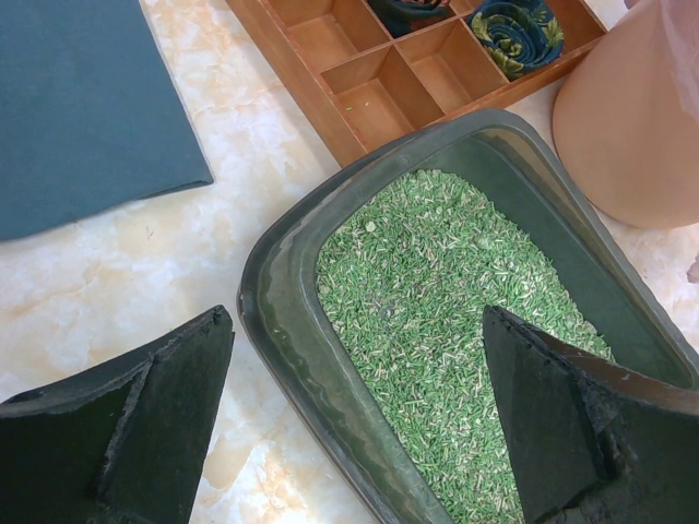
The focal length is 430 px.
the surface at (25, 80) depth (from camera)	30.8 centimeters
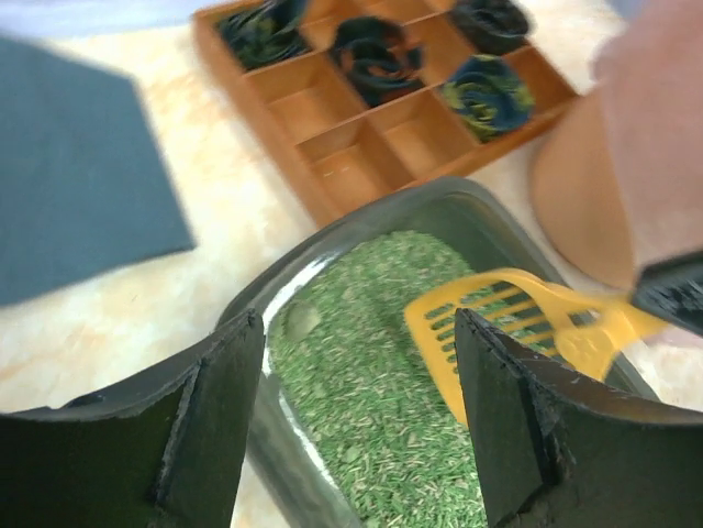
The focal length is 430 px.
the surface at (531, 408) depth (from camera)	8.1 centimeters
